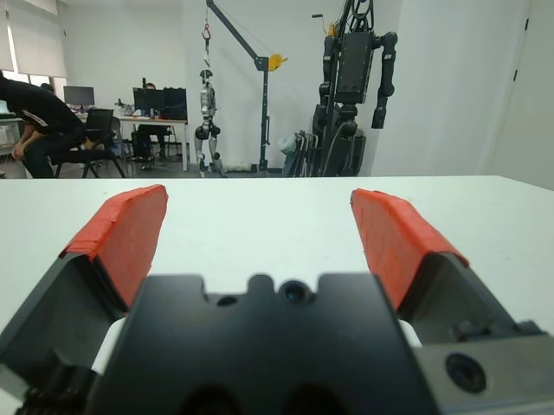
how much farther the point at [170, 55] is than the point at [527, 20] (centimeters): 163
depth at the point at [136, 135] (centimeters): 368
distance camera to the point at [539, 172] (centimeters): 212
the point at [49, 213] depth from viewpoint (centimeters): 39
the point at [42, 218] depth estimate (centimeters): 37
the point at [206, 102] distance to camera (centimeters): 291
